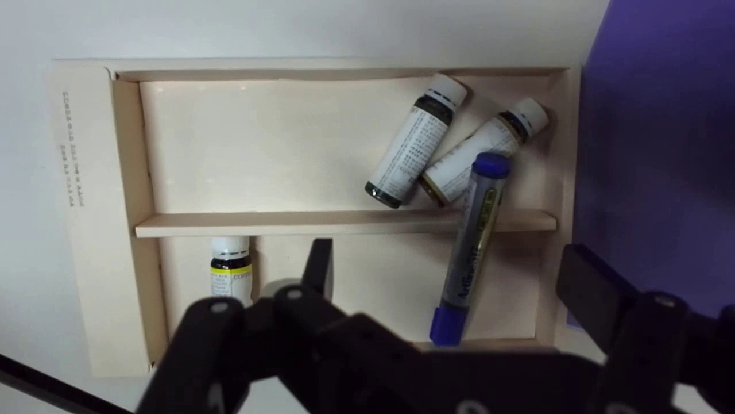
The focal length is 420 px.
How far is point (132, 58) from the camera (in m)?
0.247
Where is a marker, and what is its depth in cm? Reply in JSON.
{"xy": [491, 165], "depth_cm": 20.4}
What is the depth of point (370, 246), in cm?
26.7
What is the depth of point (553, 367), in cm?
9.2
